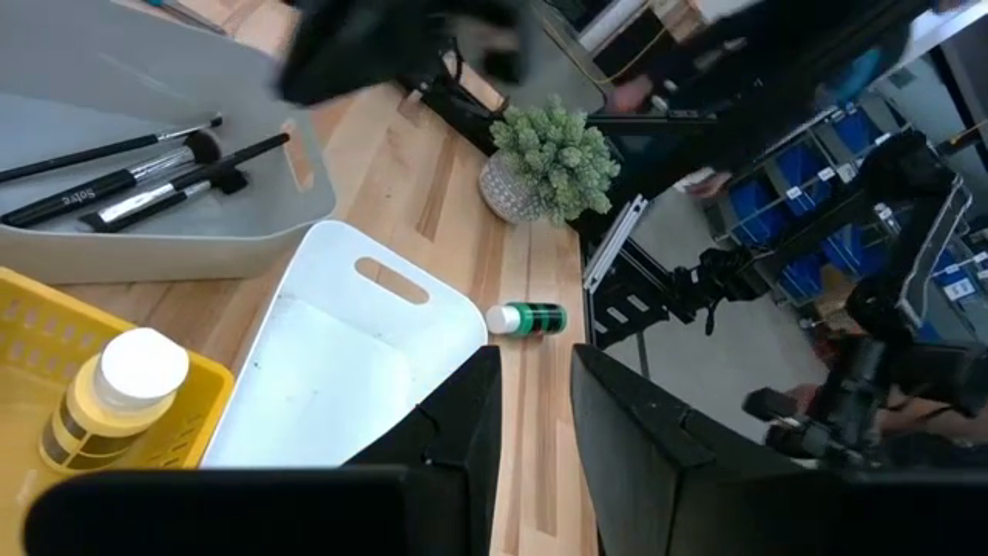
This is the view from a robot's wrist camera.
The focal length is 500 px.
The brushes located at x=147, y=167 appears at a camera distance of 314 mm.
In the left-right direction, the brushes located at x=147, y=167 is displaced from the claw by 233 mm to the left.
